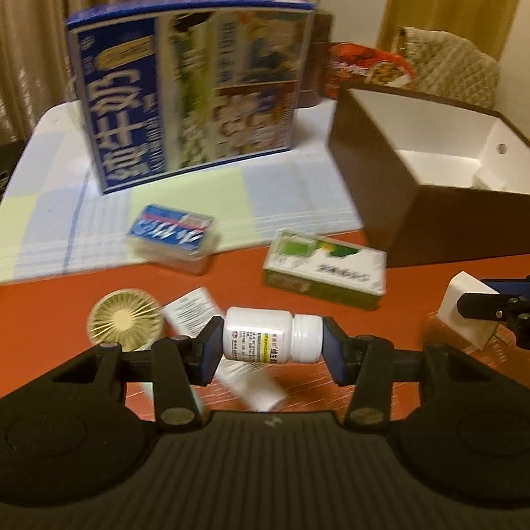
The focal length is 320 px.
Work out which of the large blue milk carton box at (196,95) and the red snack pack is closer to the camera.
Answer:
The large blue milk carton box.
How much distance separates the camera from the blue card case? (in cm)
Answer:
30cm.
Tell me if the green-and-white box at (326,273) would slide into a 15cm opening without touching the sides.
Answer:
Yep.
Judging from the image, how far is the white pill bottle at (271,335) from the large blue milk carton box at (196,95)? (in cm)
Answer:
30cm.
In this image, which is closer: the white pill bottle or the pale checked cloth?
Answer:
The white pill bottle.
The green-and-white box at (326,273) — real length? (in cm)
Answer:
12cm.
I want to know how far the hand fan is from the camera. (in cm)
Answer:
24cm.
